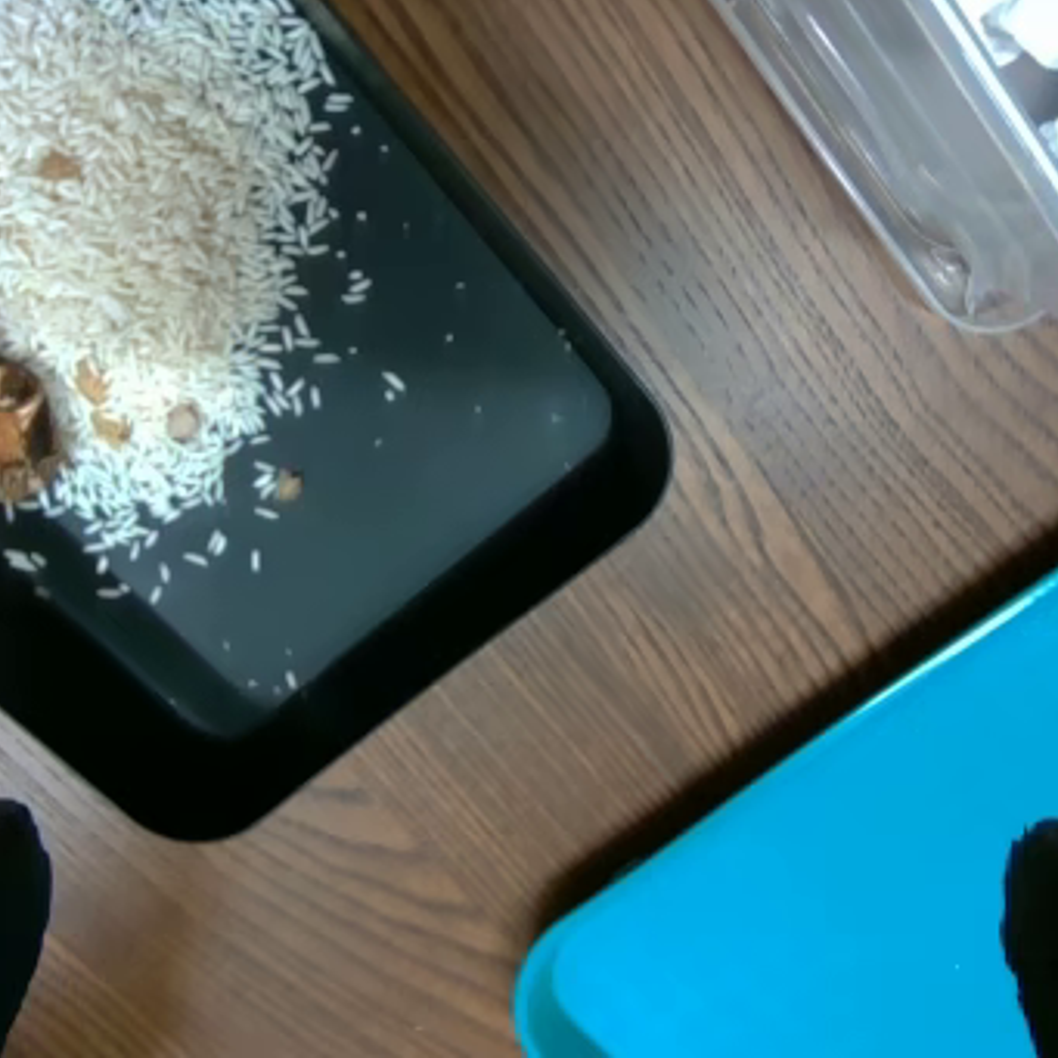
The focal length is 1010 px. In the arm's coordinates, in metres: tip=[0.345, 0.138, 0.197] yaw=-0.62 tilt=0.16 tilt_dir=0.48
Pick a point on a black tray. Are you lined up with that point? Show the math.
Black tray: pixel (482, 482)
Spot straight below the gripper: (480, 402)
Error right in the image ≈ 0.000 m
Error up in the image ≈ -0.024 m
Image right, in the arm's axes = (cos(yaw), sin(yaw)) = (cos(-0.62), sin(-0.62)) = (0.814, -0.581)
Image up, in the arm's axes = (-sin(yaw), cos(yaw)) = (0.581, 0.814)
Move = error right * image right + error up * image up = 0.000 * (0.814, -0.581) + (-0.024) * (0.581, 0.814) = (-0.014, -0.020) m
Goal = tip + move = (0.345, 0.138) + (-0.014, -0.020) = (0.331, 0.118) m
Length of the move = sqrt((-0.014)^2 + (-0.020)^2) = 0.024 m
Lined up (within 0.02 m)? 0.024 >= 0.02, so no
